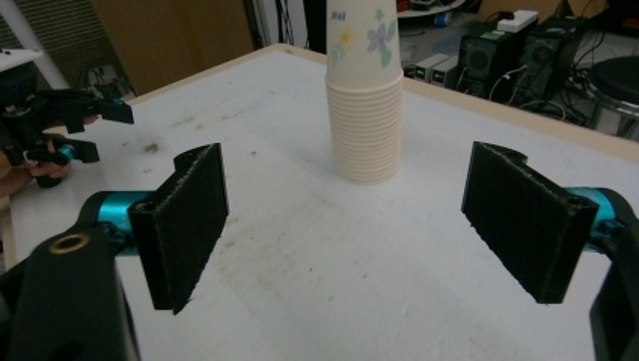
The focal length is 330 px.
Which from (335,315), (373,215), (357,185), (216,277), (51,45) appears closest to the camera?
(335,315)

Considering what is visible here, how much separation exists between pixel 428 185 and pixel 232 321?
0.22 m

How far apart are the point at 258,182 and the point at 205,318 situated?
0.16m

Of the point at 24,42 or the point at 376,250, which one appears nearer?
the point at 376,250

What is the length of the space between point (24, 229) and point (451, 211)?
0.45m

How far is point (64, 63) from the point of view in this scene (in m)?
1.75

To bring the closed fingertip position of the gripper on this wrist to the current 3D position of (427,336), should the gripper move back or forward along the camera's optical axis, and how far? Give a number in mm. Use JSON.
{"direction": "forward", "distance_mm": 107}

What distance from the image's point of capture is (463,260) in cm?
25.9

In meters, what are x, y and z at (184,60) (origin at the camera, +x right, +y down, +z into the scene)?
(-0.769, -0.683, 1.866)

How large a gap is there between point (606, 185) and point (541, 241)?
30.9cm

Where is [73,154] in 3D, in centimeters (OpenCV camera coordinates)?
(-25.3, -2.7, 33.4)

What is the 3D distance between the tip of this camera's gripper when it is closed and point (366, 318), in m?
0.15

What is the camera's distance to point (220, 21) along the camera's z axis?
1.89m

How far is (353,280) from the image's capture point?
0.26 metres

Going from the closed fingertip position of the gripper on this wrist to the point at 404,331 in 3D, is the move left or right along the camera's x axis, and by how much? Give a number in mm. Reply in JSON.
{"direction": "right", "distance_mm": 50}

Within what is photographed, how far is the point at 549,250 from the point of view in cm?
7.4

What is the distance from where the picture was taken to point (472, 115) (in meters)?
0.42

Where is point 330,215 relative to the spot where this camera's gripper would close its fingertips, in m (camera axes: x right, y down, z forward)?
(0.002, 0.028, 0.203)

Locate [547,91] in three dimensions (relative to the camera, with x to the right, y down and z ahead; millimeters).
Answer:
(1049, -409, 1490)

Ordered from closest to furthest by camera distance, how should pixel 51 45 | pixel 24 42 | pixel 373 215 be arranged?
1. pixel 373 215
2. pixel 24 42
3. pixel 51 45

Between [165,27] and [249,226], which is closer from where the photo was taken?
[249,226]

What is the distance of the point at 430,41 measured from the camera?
2.50 meters

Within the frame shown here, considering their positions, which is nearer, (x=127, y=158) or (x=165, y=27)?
(x=127, y=158)

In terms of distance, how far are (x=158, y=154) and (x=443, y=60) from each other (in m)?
1.70

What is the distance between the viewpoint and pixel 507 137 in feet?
1.23

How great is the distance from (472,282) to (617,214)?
0.19 metres

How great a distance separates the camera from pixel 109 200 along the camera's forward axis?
8.0 cm
